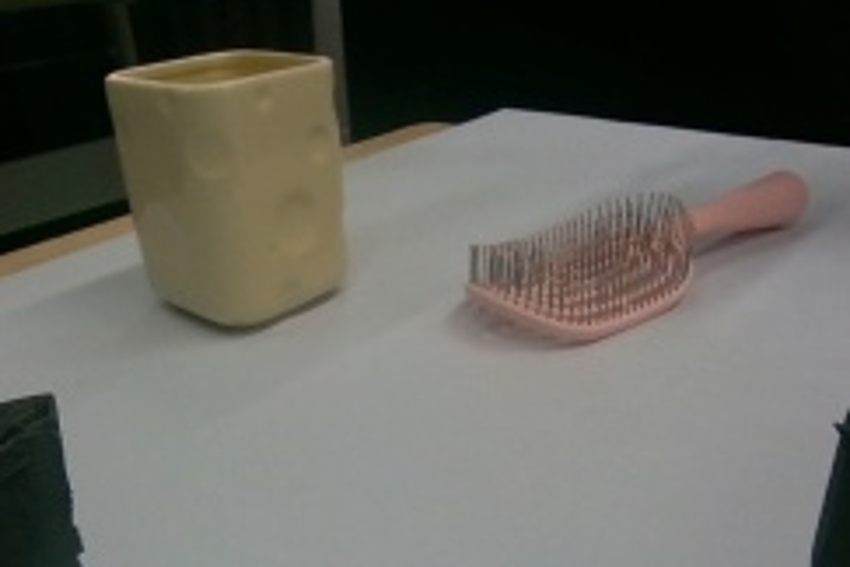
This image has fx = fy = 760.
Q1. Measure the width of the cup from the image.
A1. 10.1 cm

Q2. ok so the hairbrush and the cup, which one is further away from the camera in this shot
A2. the hairbrush

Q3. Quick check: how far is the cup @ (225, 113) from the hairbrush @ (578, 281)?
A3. 17.7 cm

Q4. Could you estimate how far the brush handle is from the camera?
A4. 41.1 cm

